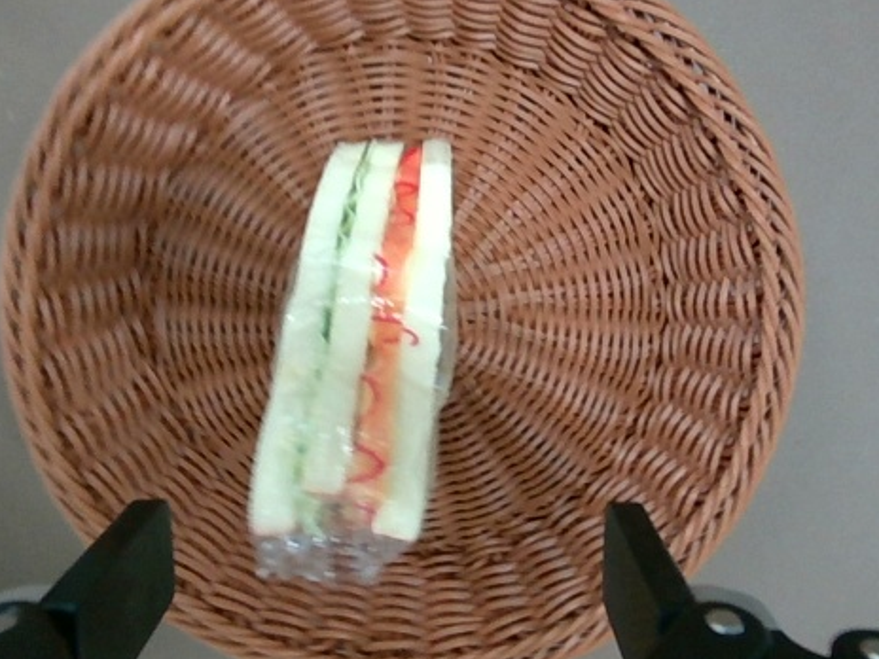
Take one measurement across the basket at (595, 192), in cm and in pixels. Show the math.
Real size: about 29.1 cm
Opposite edges: (84, 538), (715, 59)
Size in pixels = sqrt((715 - 84)^2 + (538 - 59)^2) = 792 px
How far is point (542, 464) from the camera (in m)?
0.32
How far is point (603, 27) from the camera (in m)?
0.26
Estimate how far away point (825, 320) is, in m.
0.33
